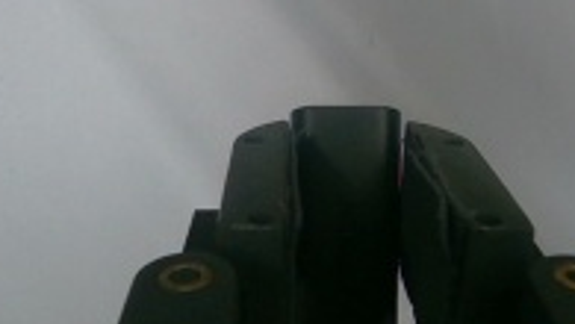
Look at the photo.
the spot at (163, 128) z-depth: 19.9 cm
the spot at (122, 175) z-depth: 19.8 cm
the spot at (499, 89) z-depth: 19.3 cm
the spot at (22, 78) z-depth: 20.5 cm
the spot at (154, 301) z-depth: 6.8 cm
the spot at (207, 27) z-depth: 20.3 cm
